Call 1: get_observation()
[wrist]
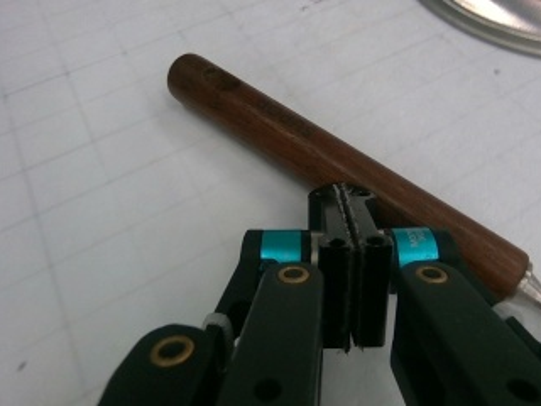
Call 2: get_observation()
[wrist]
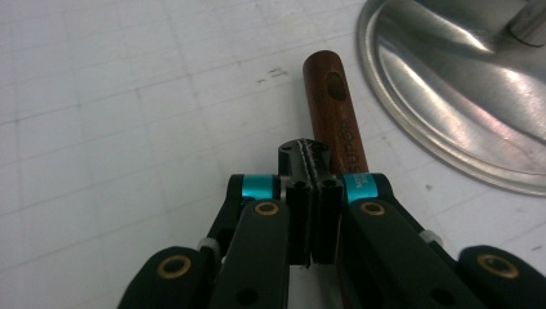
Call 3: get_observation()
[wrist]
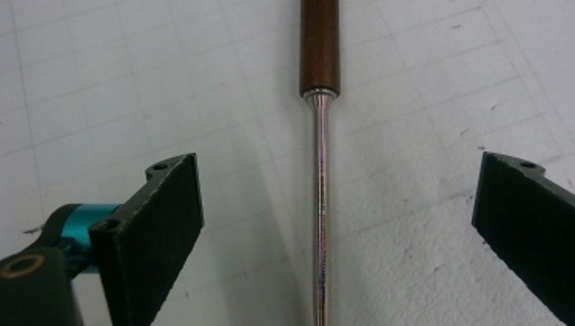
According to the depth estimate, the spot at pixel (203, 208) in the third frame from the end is 119 mm from the camera.
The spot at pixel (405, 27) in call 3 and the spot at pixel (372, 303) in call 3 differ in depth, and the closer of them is the spot at pixel (372, 303) in call 3.
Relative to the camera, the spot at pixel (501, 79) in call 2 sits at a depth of 126 mm.
